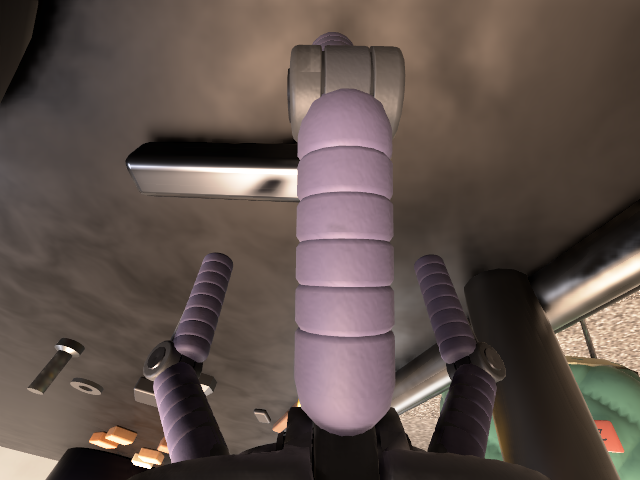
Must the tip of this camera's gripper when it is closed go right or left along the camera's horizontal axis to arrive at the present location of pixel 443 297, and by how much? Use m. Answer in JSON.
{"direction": "right", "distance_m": 0.048}

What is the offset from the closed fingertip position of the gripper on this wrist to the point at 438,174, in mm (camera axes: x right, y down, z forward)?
(57, -22, 26)

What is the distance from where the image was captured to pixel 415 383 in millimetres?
263

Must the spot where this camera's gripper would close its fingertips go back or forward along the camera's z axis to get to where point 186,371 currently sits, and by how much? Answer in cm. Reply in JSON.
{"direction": "back", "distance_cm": 2.3}

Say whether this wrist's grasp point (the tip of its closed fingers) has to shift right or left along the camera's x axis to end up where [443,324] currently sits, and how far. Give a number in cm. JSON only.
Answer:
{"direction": "right", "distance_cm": 4.6}

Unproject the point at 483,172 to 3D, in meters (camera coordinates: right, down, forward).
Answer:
(0.080, -0.033, 0.152)

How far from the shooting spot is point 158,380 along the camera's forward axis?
10.5cm

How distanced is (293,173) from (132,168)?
0.265 ft

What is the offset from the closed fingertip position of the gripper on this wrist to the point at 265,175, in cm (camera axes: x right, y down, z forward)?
(-2.8, -1.9, 1.3)

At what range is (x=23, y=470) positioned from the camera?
6.303 feet

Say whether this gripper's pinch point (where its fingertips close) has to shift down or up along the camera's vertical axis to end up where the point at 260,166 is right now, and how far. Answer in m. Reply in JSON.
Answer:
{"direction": "up", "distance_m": 0.023}

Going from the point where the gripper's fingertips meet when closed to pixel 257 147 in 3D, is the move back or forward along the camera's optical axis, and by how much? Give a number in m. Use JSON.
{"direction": "forward", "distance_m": 0.020}

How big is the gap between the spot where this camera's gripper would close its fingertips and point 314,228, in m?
0.091

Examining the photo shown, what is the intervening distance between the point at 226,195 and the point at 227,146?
0.079ft

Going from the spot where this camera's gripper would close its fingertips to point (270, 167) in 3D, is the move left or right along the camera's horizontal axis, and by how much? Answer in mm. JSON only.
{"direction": "left", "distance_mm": 25}

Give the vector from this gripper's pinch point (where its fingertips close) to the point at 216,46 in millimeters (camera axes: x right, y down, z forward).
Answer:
(-46, -71, 2)

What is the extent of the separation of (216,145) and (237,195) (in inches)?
1.07

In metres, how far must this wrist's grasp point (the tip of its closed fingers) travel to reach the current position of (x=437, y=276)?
0.056

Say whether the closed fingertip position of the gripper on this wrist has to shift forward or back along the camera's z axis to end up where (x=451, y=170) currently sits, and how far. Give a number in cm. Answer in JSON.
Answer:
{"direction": "forward", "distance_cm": 2.3}

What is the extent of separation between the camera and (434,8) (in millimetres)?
113
